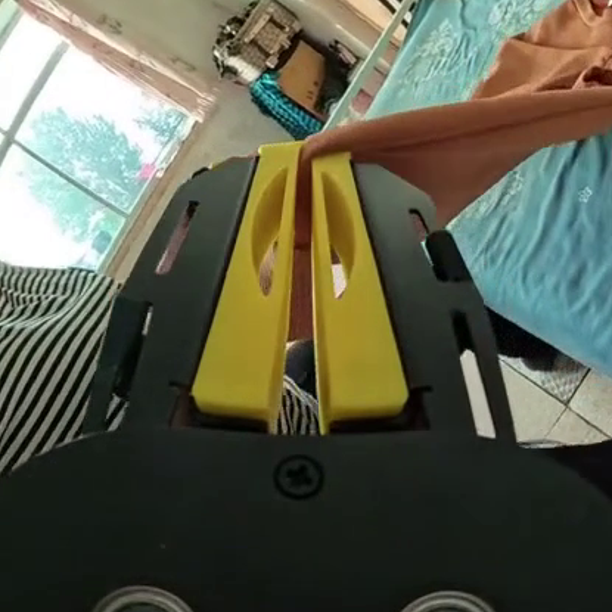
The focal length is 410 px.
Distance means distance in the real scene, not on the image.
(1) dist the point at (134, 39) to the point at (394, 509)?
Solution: 371.7 centimetres.
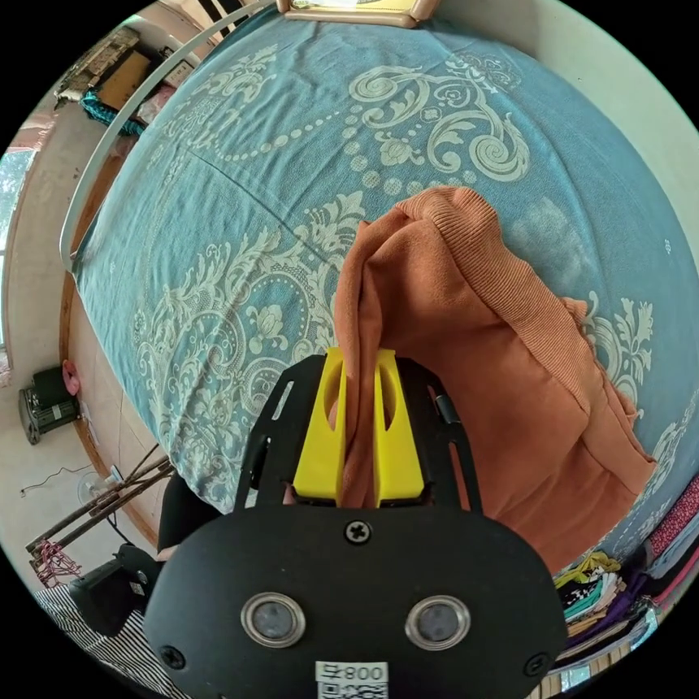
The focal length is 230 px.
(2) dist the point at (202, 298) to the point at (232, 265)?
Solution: 6.3 centimetres.
